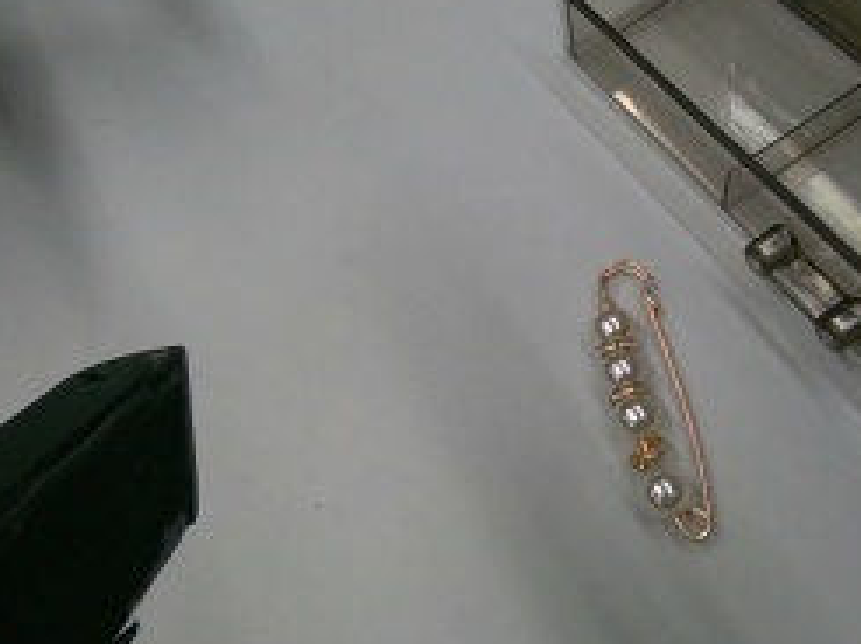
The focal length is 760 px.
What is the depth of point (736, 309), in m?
0.201
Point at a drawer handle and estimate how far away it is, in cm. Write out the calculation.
Location: (841, 320)
Edges: (760, 238), (859, 337)
Apparent size = sqrt((859 - 760)^2 + (337 - 238)^2) = 140 px
Physical size: about 3.3 cm
Distance = focal length * physical size / apparent size = 760 * 3.3 / 140 = 17.9 cm
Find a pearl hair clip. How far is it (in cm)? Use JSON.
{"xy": [666, 495], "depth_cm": 17.7}
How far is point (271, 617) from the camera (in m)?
0.188
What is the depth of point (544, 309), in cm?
21.1
